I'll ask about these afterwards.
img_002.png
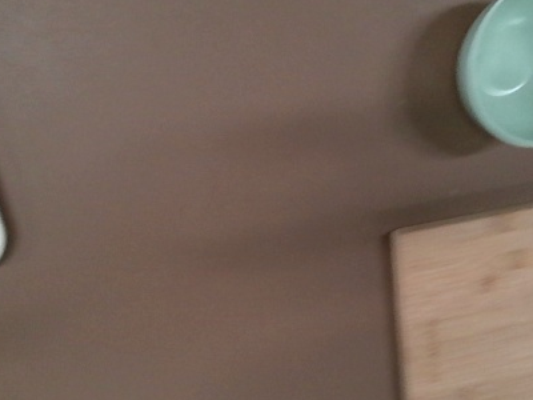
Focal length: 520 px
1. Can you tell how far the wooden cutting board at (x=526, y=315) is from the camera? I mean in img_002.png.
That's 480 mm.
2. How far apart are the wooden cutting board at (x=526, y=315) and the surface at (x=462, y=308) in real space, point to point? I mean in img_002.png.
About 67 mm apart.
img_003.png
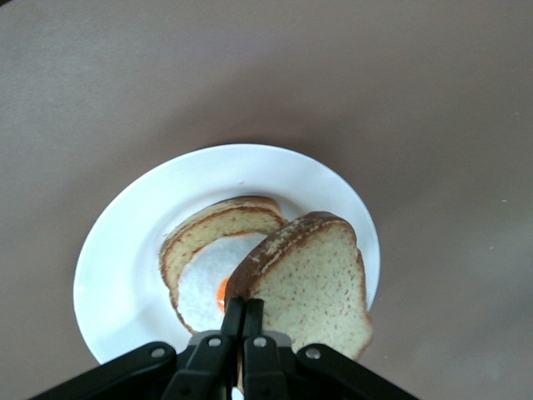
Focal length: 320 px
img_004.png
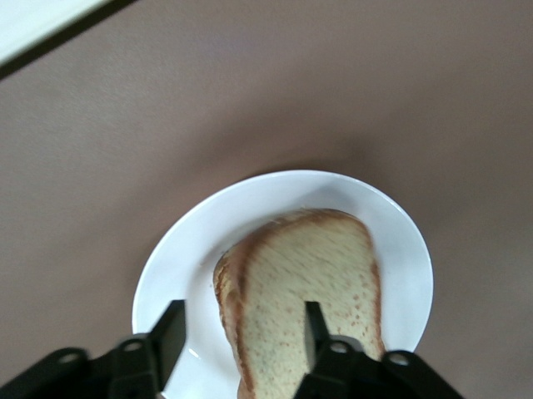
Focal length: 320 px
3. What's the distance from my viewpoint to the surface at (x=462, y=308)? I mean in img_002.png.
That's 470 mm.
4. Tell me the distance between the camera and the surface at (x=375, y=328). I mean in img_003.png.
Looks like 329 mm.
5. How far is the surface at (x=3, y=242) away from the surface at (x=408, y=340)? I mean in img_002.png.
Approximately 363 mm.
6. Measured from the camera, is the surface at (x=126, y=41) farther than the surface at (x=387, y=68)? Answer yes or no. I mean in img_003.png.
No.
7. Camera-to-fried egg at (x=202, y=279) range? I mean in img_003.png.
223 mm, roughly.
